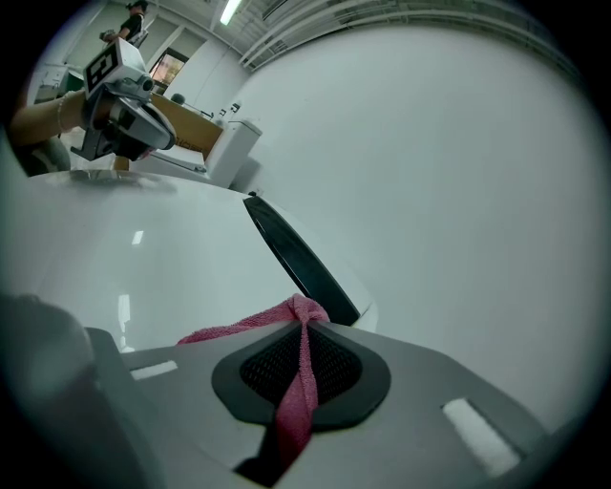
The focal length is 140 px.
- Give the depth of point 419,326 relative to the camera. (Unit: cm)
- Roughly 26.4 cm
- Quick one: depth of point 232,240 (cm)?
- Roughly 17.0 cm
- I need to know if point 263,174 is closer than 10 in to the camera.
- No
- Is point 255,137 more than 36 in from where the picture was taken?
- No
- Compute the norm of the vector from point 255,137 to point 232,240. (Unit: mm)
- Roughly 690 mm
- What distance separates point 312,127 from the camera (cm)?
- Roughly 55.5 cm
